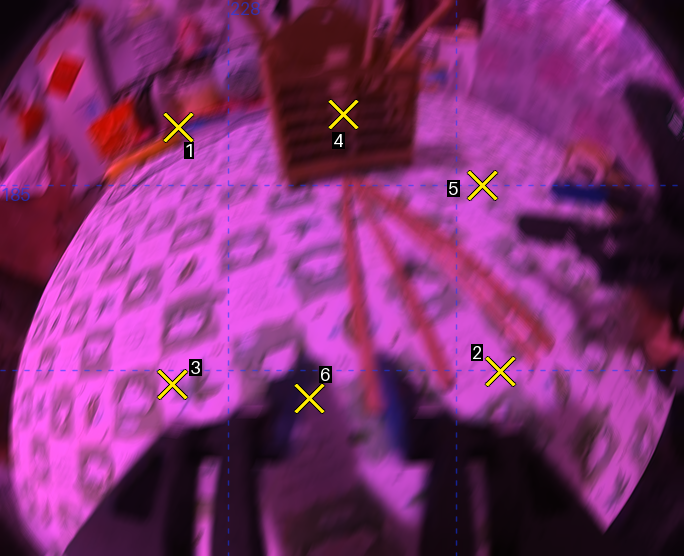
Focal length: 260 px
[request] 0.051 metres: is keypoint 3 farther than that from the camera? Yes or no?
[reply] Yes.
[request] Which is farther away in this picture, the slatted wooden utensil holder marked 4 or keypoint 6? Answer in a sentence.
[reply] The slatted wooden utensil holder marked 4 is further.
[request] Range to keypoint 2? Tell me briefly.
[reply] Approximately 0.118 metres.
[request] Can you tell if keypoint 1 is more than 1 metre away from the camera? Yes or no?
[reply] No.
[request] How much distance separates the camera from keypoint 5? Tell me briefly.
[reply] Roughly 0.237 metres from the viewpoint.
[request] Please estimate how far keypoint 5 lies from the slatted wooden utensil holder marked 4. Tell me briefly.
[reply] Best guess: 0.160 metres.
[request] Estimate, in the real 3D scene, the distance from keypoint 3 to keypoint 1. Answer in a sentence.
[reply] It comes to 0.658 metres.
